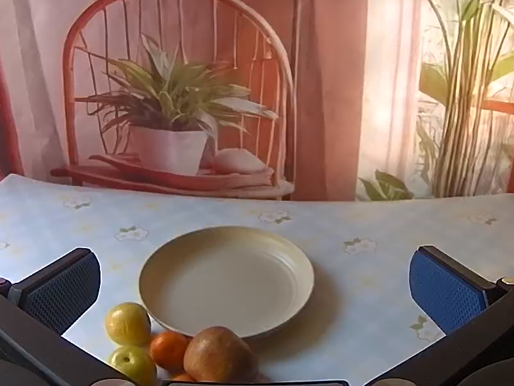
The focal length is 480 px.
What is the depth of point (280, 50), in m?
0.740
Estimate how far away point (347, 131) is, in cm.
79.3
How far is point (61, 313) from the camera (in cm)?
10.6
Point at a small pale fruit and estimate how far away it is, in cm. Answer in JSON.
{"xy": [128, 325], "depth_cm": 43.2}
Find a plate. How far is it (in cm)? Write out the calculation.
Position in the image: (242, 279)
Opposite edges: (139, 277), (313, 285)
Size in the image = sqrt((313 - 139)^2 + (285 - 277)^2) = 174 px
Actual size: about 19.6 cm
Depth = focal length * actual size / size in the image = 480 * 19.6 / 174 = 54.1 cm
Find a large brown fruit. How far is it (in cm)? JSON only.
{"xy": [214, 357], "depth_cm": 37.2}
